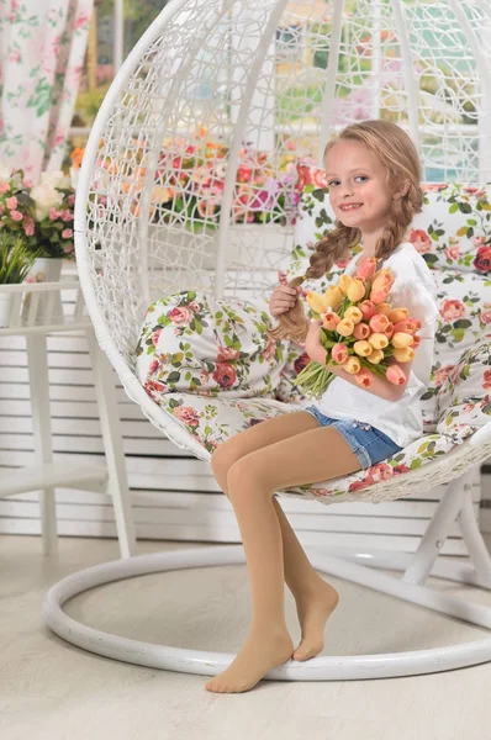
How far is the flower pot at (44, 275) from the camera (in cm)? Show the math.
Endpoints: (40, 257), (40, 325)
Physical size ≈ 15.3 cm
Size in pixels = 325 - 257 = 68 px
Focal length ≈ 1140 px
Depth = focal length * physical size / size in pixels = 1140 * 15.3 / 68 = 256.5 cm
